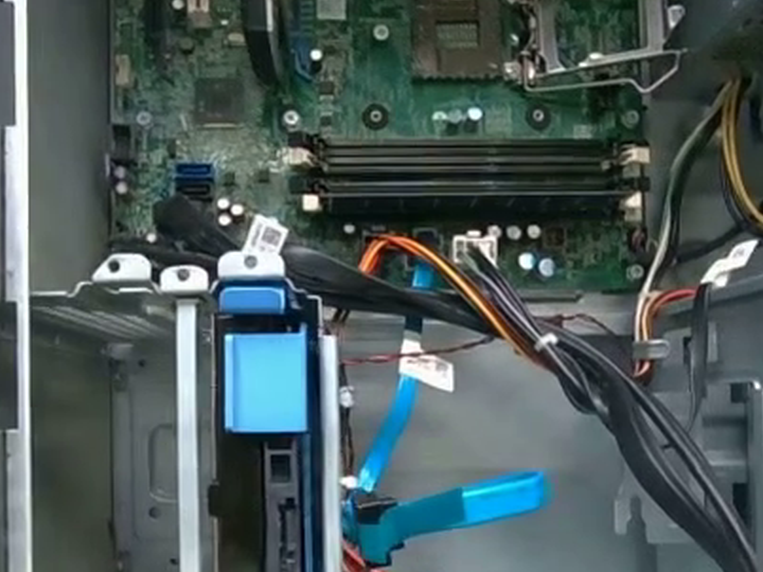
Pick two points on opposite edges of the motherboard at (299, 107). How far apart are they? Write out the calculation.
True span ≈ 24.2 cm
Opposite edges: (114, 107), (642, 107)
Apparent span = 642 - 114 = 528 px
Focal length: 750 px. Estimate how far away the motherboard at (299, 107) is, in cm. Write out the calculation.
Depth = focal length * true span / apparent span = 750 * 24.2 / 528 = 34.4 cm
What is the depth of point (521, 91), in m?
0.345
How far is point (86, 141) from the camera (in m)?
0.301
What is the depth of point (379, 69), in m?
0.344
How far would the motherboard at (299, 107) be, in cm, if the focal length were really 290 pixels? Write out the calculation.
Depth = focal length * true span / apparent span = 290 * 24.2 / 528 = 13.3 cm
